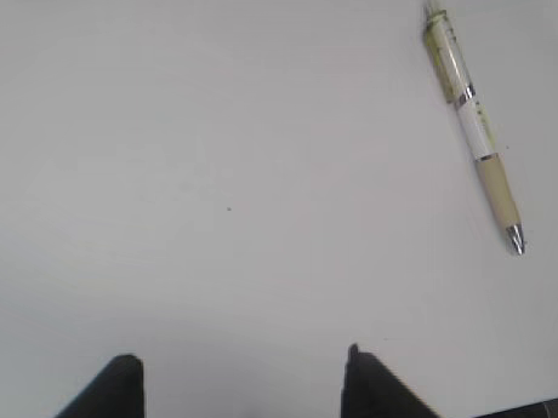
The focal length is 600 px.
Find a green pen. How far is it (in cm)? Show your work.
Position in the image: (474, 119)
Edge pixels: (426, 2), (521, 255)
Apparent span = √((521 − 426)² + (255 − 2)²) = 270 px
Actual span ≈ 14.8 cm
Depth = focal length × actual span / apparent span = 600 × 14.8 / 270 = 32.9 cm
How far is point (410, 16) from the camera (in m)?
0.333
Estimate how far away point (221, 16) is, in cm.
32.3
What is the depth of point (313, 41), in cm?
32.6
